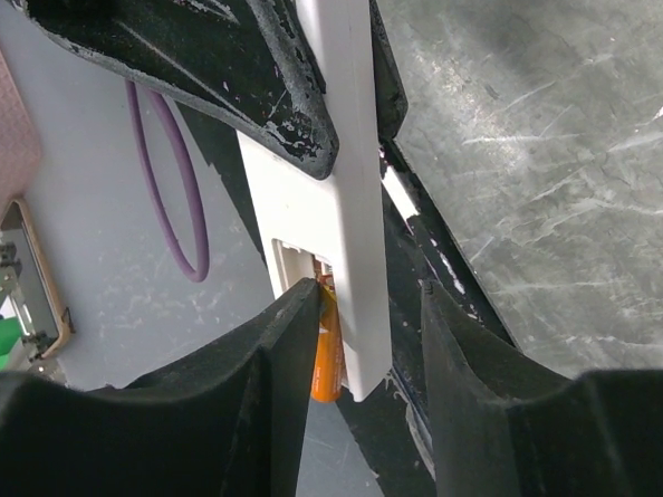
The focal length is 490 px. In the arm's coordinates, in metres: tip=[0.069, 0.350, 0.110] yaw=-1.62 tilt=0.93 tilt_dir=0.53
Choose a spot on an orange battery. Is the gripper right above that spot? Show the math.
Orange battery: pixel (330, 360)
Going straight down, the gripper lands at: (368, 287)
Offset right in the image ~ -0.010 m
Offset up in the image ~ -0.025 m
Image right, in the arm's axes = (cos(yaw), sin(yaw)) = (cos(-1.62), sin(-1.62)) = (-0.049, -0.999)
Image up, in the arm's axes = (-sin(yaw), cos(yaw)) = (0.999, -0.049)
Move = offset right * image right + offset up * image up = -0.010 * (-0.049, -0.999) + (-0.025) * (0.999, -0.049) = (-0.024, 0.011) m
Target = tip + move = (0.069, 0.350) + (-0.024, 0.011) = (0.045, 0.361) m
Distance to move = sqrt((-0.024)**2 + 0.011**2) = 0.026 m
Lined up (within 0.02 m)? 0.026 >= 0.02, so no
